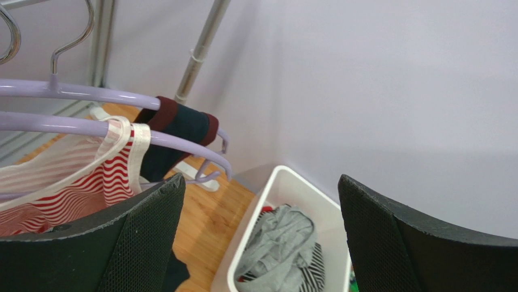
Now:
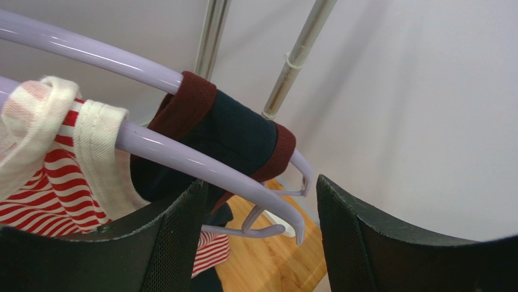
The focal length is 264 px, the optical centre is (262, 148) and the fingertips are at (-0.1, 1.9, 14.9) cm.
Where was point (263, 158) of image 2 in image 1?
[202, 134]
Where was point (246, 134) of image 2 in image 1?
[193, 125]
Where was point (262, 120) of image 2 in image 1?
[200, 114]
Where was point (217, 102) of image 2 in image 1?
[178, 110]
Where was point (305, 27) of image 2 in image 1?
[203, 32]
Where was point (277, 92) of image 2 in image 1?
[186, 80]
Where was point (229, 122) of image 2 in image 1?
[183, 120]
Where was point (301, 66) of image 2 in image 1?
[203, 60]
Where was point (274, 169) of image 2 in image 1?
[209, 139]
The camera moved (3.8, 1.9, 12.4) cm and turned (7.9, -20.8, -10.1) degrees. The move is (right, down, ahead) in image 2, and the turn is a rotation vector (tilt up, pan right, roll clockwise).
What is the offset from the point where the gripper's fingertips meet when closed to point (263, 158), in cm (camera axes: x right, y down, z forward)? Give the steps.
Match in image 1: (202, 134)
Lens distortion: small
Without the rotation = (202, 134) rotated by (-7.9, 20.8, 10.1) degrees = (299, 169)
Disparity in x = 299 − 263 = 36 px
Pixels from centre = 299 − 262 = 37 px
Depth = (focal length × move right − pixels from centre × move ahead) / disparity = (264 × 3.8 − 37 × 12.4) / 36 = (1003.2 − 458.8) / 36 = 544.4 / 36 = 15.1 cm
Right of the camera = (x − centre x) × depth / focal length = (263 − 262) × 15.1 / 264 = 0.1 cm
Down from the camera = (y − centre y) × depth / focal length = (158 − 148) × 15.1 / 264 = 0.6 cm
Offset = (right, down, depth) − fingertips = (0.1, 0.6, 15.1) − (-0.1, 1.9, 14.9) = (0.2, -1.3, 0.2) cm
If I closed now, would that point be between the fingertips? maybe
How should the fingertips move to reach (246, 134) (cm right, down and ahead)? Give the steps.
Match in image 1: (193, 125)
Lens distortion: small
Without the rotation = (193, 125) rotated by (-7.9, 20.8, 10.1) degrees = (292, 159)
Disparity in x = 292 − 246 = 46 px
Pixels from centre = 292 − 262 = 30 px
Depth = (focal length × move right − pixels from centre × move ahead) / disparity = (264 × 3.8 − 30 × 12.4) / 46 = (1003.2 − 372) / 46 = 631.2 / 46 = 13.7 cm
Right of the camera = (x − centre x) × depth / focal length = (246 − 262) × 13.7 / 264 = -0.8 cm
Down from the camera = (y − centre y) × depth / focal length = (134 − 148) × 13.7 / 264 = -0.7 cm
Offset = (right, down, depth) − fingertips = (-0.8, -0.7, 13.7) − (-0.1, 1.9, 14.9) = (-0.7, -2.6, -1.2) cm
If I closed now, would that point be between the fingertips? no
